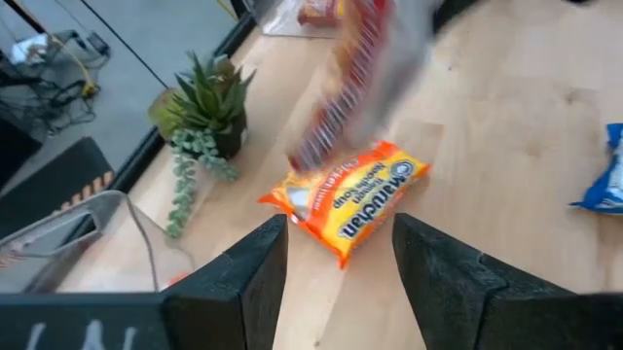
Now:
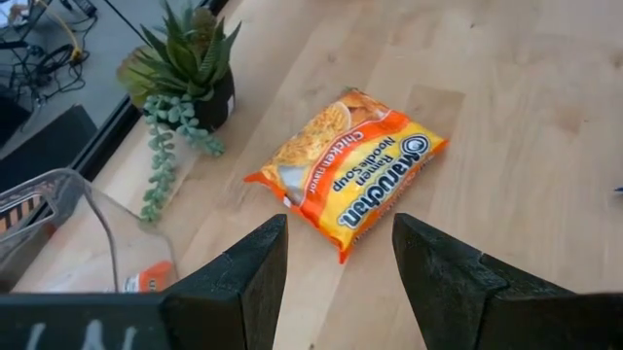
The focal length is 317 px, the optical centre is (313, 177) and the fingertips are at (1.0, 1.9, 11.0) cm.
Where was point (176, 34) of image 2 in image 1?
[202, 79]
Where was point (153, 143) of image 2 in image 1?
[177, 170]
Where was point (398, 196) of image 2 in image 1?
[388, 212]
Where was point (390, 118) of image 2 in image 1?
[381, 147]
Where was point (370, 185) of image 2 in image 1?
[365, 203]
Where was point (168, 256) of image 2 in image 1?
[190, 267]
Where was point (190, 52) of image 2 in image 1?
[213, 93]
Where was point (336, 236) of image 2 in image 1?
[336, 246]
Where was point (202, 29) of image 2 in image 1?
[222, 75]
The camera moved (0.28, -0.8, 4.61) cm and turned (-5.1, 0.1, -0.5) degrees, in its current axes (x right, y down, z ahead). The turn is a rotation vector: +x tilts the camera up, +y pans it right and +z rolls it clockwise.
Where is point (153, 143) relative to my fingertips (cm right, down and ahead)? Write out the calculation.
In image 1: (177, 170)
Lens distortion: small
Without the rotation = (177, 170) rotated by (5.1, -0.1, 0.5) degrees = (176, 140)
Parallax in x = 176 - 153 = 23 px
Pixels from centre = 176 - 313 = -137 px
Depth = (focal length · move right - pixels from centre · move ahead) / parallax = (317 · 0.28 - (-137) · 4.61) / 23 = (88.76 - (-631.57)) / 23 = 720.33 / 23 = 31.3 cm
Right of the camera ≈ -16.0 cm
Down from the camera ≈ -3.4 cm
Offset = (right, down, depth) - fingertips = (-16.0, -3.4, 31.3) - (1.0, 1.9, 11.0) = (-17.0, -5.3, 20.3) cm
Between the fingers? no
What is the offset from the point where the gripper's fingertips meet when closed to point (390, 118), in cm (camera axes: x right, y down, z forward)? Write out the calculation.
In image 1: (381, 147)
Lens distortion: small
Without the rotation = (381, 147) rotated by (5.1, -0.1, 0.5) degrees = (382, 119)
Parallax in x = 382 - 390 = -8 px, too small to triangulate
Depth by eye ≈ 27.4 cm
Right of the camera = (x - centre x) · depth / focal length = (390 - 313) · 27.4 / 317 = 6.7 cm
Down from the camera = (y - centre y) · depth / focal length = (118 - 177) · 27.4 / 317 = -5.1 cm
Offset = (right, down, depth) - fingertips = (6.7, -5.1, 27.4) - (1.0, 1.9, 11.0) = (5.7, -7.0, 16.4) cm
Between the fingers? no
